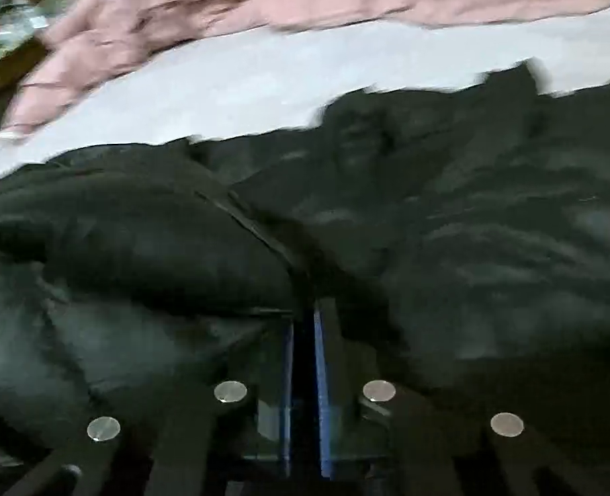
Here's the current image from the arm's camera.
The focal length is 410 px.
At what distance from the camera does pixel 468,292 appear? 15.9 centimeters.
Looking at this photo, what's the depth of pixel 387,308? 17.2 centimeters.
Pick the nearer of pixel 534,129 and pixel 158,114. Pixel 534,129.
